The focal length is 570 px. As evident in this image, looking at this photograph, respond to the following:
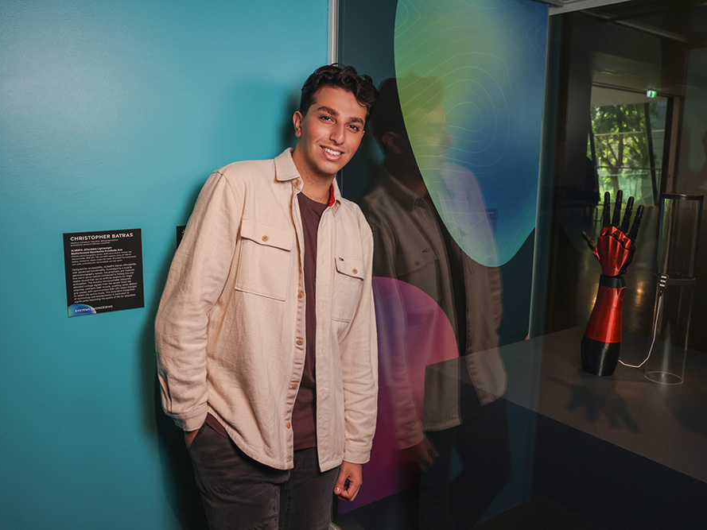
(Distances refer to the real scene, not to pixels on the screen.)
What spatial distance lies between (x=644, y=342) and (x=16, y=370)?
6.38ft

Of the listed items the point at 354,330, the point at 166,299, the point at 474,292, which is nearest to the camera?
the point at 166,299

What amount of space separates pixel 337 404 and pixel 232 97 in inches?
41.9

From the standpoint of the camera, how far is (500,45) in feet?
7.22

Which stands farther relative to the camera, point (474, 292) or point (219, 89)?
point (474, 292)

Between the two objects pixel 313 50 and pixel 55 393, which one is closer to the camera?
pixel 55 393

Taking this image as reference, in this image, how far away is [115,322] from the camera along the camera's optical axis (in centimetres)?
181

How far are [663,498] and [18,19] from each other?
2049 millimetres

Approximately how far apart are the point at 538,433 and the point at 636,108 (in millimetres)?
1093

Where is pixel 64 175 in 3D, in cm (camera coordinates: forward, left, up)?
(167, 83, 26)

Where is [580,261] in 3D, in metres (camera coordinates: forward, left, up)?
(2.08, -0.83, 0.01)

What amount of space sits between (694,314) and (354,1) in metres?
1.55

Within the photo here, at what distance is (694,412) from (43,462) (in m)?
1.88

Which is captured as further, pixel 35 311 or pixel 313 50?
pixel 313 50

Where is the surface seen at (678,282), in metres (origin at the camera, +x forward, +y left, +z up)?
(1.72, -0.99, -0.05)

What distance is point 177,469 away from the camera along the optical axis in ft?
6.48

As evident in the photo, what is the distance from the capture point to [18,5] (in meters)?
1.55

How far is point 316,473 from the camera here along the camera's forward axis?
1773mm

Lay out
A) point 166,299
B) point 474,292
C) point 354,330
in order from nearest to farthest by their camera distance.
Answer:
point 166,299 → point 354,330 → point 474,292

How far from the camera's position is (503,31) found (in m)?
2.20

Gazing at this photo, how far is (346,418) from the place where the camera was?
1888 millimetres

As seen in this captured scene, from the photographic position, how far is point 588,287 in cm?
203

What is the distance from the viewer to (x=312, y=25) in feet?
6.79
